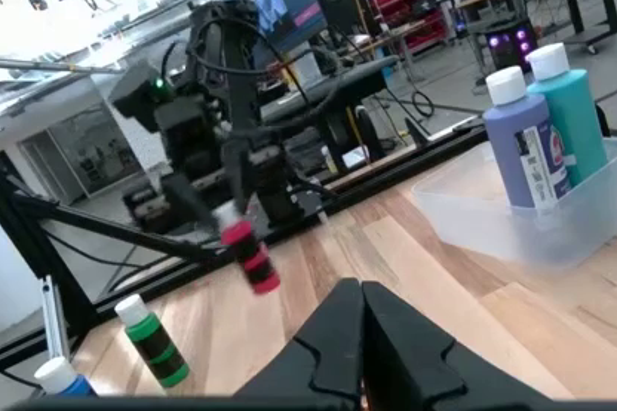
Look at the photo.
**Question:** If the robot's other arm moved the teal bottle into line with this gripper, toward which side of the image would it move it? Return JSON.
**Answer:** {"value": "left"}

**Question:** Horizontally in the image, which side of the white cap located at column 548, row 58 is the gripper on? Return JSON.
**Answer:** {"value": "left"}

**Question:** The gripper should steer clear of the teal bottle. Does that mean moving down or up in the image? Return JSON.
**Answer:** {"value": "down"}

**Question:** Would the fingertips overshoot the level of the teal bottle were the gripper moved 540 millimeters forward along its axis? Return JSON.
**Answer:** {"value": true}

